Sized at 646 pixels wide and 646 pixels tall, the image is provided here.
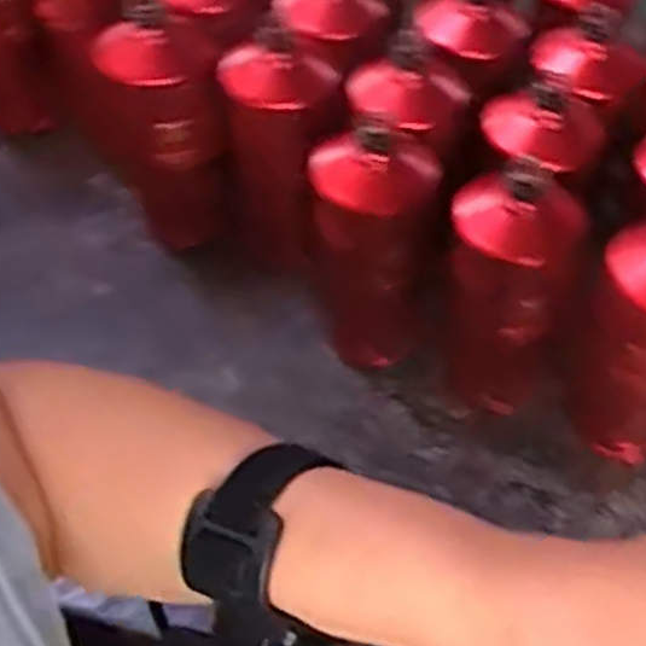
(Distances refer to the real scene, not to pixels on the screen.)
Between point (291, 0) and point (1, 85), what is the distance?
0.31 meters

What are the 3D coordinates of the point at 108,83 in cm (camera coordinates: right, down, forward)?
(-15.7, -17.7, 72.4)

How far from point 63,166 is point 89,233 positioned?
14.5 cm

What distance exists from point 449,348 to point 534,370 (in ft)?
0.22

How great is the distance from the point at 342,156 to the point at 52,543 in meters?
0.35

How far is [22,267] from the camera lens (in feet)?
2.87

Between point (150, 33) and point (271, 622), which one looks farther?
point (150, 33)

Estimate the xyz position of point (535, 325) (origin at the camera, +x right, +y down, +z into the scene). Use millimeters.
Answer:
(146, 2, 625)

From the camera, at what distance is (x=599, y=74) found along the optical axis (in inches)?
27.14

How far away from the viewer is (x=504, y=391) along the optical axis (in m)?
0.71

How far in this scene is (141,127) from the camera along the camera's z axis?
71.5 centimetres

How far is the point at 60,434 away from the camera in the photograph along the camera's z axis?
1.130 feet

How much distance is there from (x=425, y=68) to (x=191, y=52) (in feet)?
0.56

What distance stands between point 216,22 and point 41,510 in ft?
1.61

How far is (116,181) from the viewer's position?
3.039ft

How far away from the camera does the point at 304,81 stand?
2.197 ft

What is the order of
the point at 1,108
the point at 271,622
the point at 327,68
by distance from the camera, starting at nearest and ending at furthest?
the point at 271,622 → the point at 327,68 → the point at 1,108

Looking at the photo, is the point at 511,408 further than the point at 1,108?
No

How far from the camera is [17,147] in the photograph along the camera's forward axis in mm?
938

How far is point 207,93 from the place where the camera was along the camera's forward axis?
724mm

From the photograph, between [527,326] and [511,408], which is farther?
[511,408]

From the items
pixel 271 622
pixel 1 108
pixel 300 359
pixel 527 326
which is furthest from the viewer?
pixel 1 108

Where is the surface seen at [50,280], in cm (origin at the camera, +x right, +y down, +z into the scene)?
(-24.2, -3.7, 87.4)
